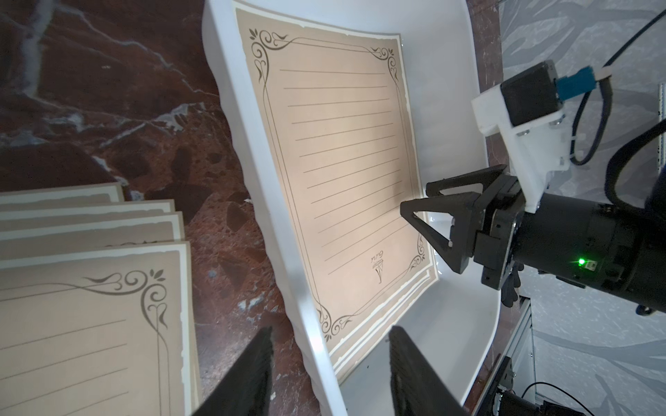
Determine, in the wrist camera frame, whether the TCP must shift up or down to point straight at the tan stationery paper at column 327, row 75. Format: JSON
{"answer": "up"}
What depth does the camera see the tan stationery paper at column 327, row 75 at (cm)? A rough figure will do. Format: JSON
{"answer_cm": 20}
